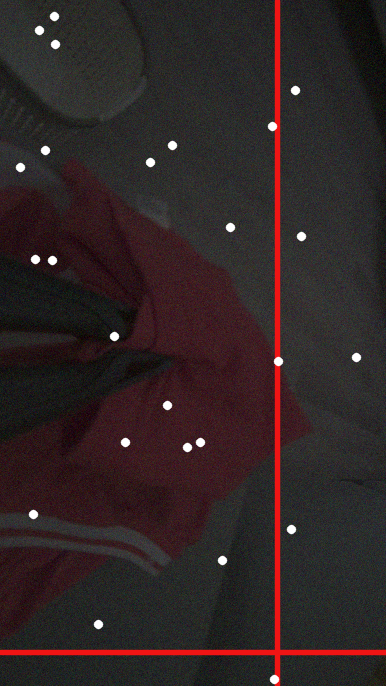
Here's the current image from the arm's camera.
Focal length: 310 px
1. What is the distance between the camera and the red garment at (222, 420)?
Approx. 14.0 cm.
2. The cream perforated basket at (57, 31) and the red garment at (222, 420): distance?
Approx. 68.8 cm.
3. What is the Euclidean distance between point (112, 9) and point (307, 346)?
Approx. 106.0 cm.
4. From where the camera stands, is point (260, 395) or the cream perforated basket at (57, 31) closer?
Point (260, 395).
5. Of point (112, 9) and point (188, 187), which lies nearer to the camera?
Point (112, 9).
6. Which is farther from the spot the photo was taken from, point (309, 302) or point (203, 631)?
Point (309, 302).
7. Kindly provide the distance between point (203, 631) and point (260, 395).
Approx. 27.7 cm.
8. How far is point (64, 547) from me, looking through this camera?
Approx. 14.2 cm.
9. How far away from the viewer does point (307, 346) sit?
Approx. 118.6 cm.
